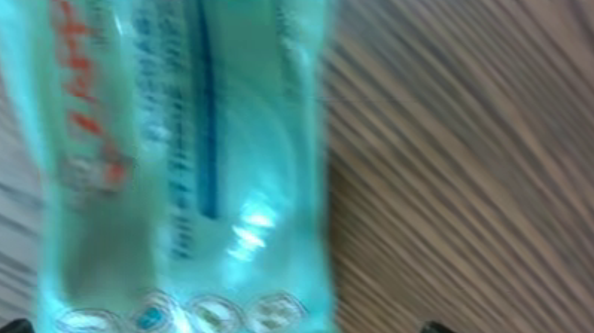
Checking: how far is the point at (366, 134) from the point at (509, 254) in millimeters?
around 63 mm
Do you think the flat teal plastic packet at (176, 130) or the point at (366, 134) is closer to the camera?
the flat teal plastic packet at (176, 130)
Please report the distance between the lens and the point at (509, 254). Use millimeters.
around 158 mm
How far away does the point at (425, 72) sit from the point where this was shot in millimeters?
around 131 mm
